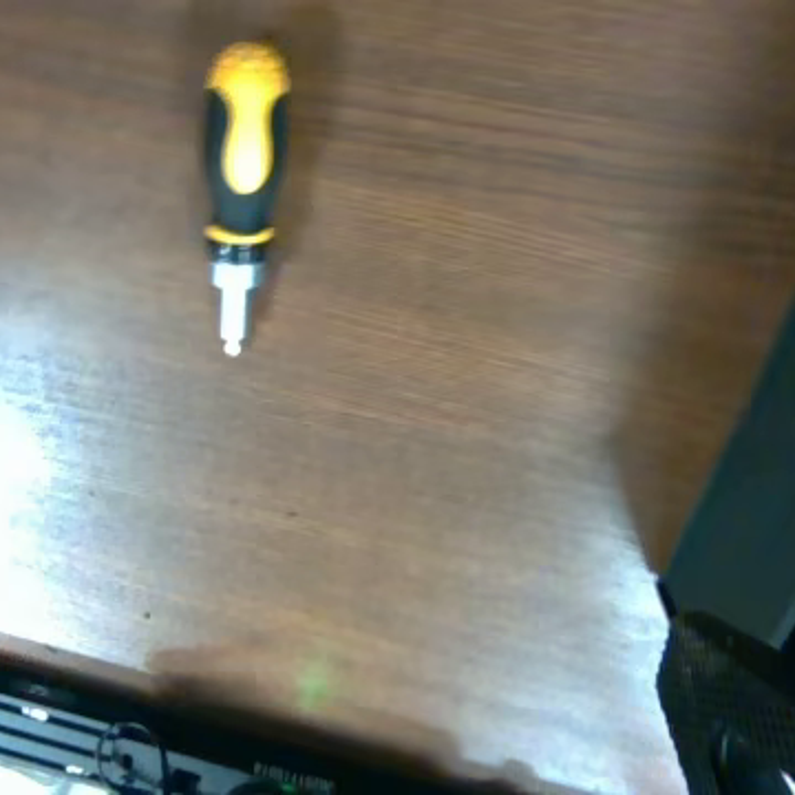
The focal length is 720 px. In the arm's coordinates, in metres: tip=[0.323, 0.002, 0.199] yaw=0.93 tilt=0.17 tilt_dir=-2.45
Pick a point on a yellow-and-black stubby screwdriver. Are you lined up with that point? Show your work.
Yellow-and-black stubby screwdriver: at (246, 87)
Going straight down, the gripper lands at: (416, 275)
Gap right in the picture ≈ -0.058 m
Gap up in the picture ≈ 0.068 m
Picture right, in the arm's axes = (cos(yaw), sin(yaw)) = (cos(0.93), sin(0.93)) = (0.598, 0.802)
Picture up, in the arm's axes = (-sin(yaw), cos(yaw)) = (-0.802, 0.598)
Move = gap right × picture right + gap up × picture up = -0.058 × (0.598, 0.802) + 0.068 × (-0.802, 0.598) = (-0.089, -0.006) m
New position = tip + move = (0.323, 0.002) + (-0.089, -0.006) = (0.234, -0.004) m
Distance to move = √((-0.089)² + (-0.006)²) = 0.089 m
Lined up (within 0.02 m)? 0.089 ≥ 0.02, so no
